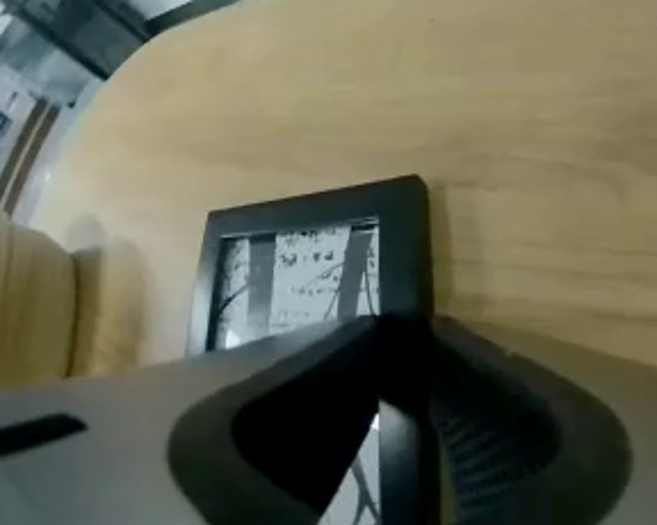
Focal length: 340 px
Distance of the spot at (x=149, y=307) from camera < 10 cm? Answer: No
